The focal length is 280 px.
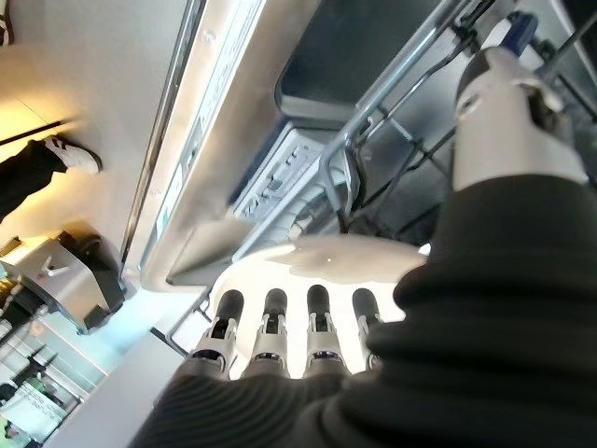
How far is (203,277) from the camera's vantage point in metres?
0.41
